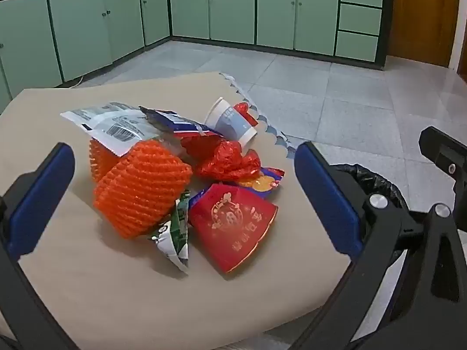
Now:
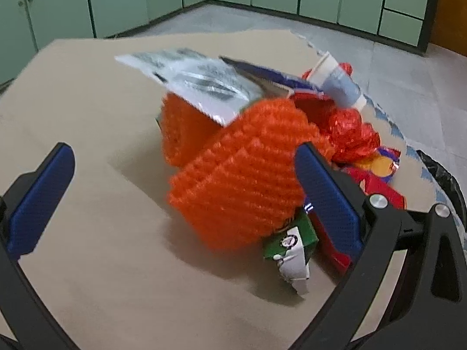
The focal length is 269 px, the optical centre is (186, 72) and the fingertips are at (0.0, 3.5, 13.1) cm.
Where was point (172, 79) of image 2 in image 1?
[94, 128]
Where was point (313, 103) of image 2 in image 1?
[200, 138]
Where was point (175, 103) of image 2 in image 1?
[95, 143]
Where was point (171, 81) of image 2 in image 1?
[93, 129]
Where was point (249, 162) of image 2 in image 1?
[128, 178]
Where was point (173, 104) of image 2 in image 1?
[94, 144]
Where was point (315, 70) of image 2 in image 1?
[210, 112]
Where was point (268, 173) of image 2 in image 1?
[141, 184]
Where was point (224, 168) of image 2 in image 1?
[115, 181]
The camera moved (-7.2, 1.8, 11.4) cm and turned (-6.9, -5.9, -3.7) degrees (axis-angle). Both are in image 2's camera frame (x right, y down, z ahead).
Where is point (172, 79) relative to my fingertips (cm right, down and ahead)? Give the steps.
In image 1: (94, 128)
Lens distortion: too large to triangulate
Depth ~ 21.2 cm
Right of the camera = (x - centre x) * depth / focal length = (172 - 186) * 21.2 / 269 = -1.1 cm
Down from the camera = (y - centre y) * depth / focal length = (79 - 72) * 21.2 / 269 = 0.6 cm
From the fingertips = (right, down, depth) - fingertips = (-1.1, 0.6, 21.2) - (0.0, 3.5, 13.1) = (-1.1, -2.9, 8.1) cm
Between the fingers? no
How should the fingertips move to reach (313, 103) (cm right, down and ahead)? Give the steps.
In image 1: (200, 138)
Lens distortion: too large to triangulate
Depth ~ 24.1 cm
Right of the camera ~ 12.4 cm
Down from the camera ~ 3.0 cm
From the fingertips = (right, down, depth) - fingertips = (12.4, 3.0, 24.1) - (0.0, 3.5, 13.1) = (12.4, -0.5, 11.0) cm
Between the fingers? no
